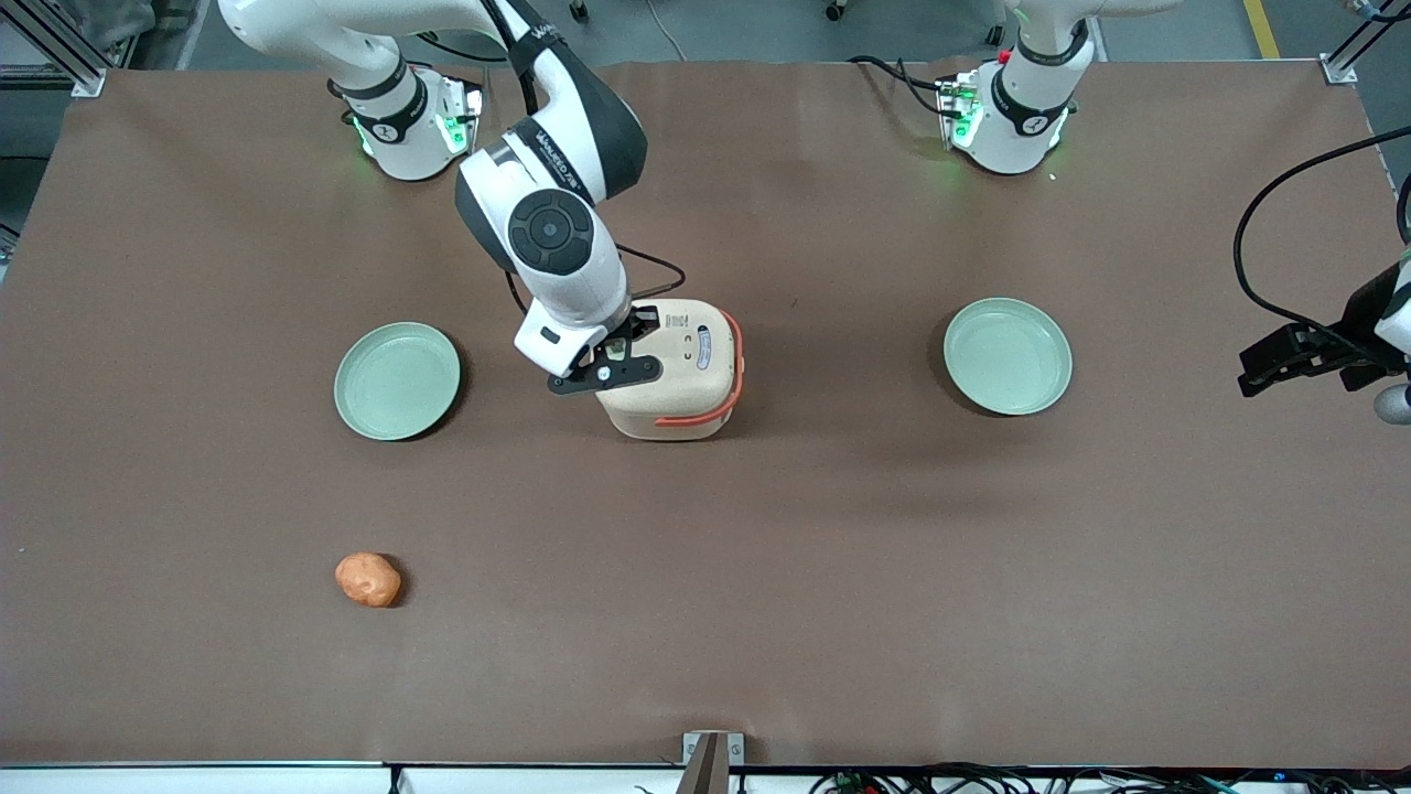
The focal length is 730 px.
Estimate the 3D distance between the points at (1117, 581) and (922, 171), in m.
0.738
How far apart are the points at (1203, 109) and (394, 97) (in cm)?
140.9
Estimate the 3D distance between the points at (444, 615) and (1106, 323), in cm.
111.4
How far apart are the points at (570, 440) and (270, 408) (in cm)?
47.9
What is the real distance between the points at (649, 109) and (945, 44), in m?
1.589
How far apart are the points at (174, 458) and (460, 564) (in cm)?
49.1
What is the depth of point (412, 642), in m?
1.020
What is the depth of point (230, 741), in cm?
97.8
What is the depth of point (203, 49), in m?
2.514
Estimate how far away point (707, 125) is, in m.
1.314
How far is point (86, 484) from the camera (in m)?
1.109
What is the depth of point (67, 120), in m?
1.348
